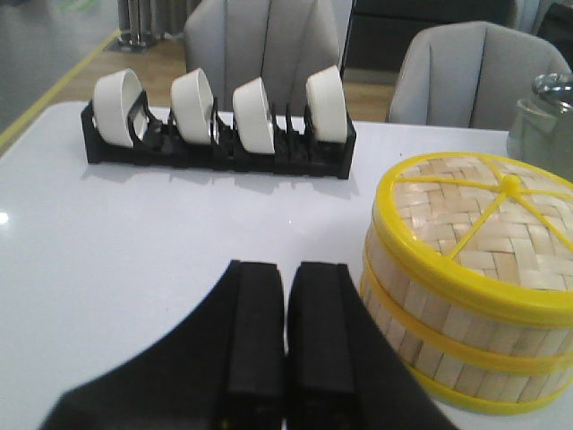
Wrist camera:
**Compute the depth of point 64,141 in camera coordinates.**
about 28.2 inches

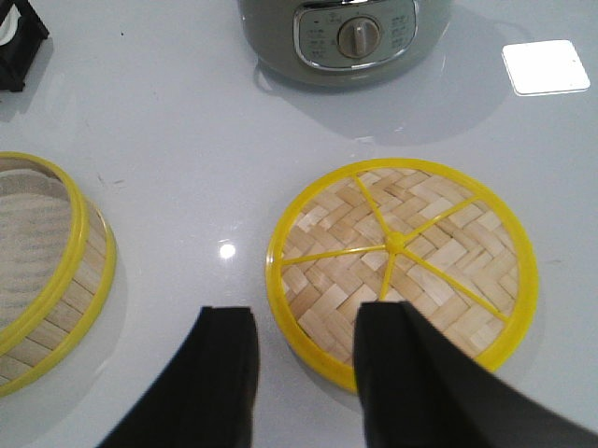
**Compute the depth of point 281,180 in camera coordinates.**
about 18.6 inches

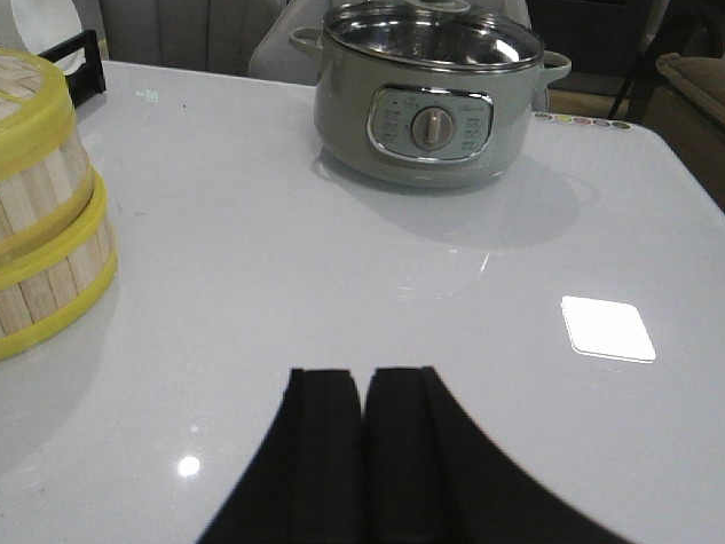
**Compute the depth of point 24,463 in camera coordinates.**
about 12.7 inches

